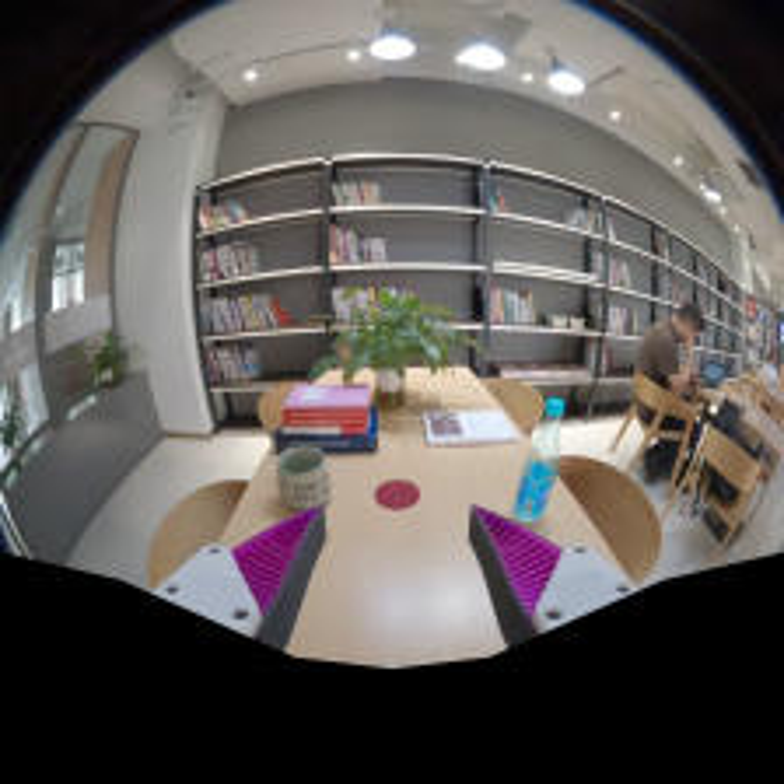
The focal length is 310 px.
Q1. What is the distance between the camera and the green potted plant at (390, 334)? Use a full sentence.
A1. The camera's distance to the green potted plant at (390, 334) comes out to 33.3 inches.

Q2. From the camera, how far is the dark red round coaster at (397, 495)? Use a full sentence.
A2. The range from the camera to the dark red round coaster at (397, 495) is 22.7 inches.

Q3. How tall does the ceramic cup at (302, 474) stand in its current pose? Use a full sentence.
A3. The ceramic cup at (302, 474) stands 3.6 inches high.

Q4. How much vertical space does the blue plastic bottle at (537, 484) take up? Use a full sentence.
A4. As it sits, the blue plastic bottle at (537, 484) is 8.7 inches tall.

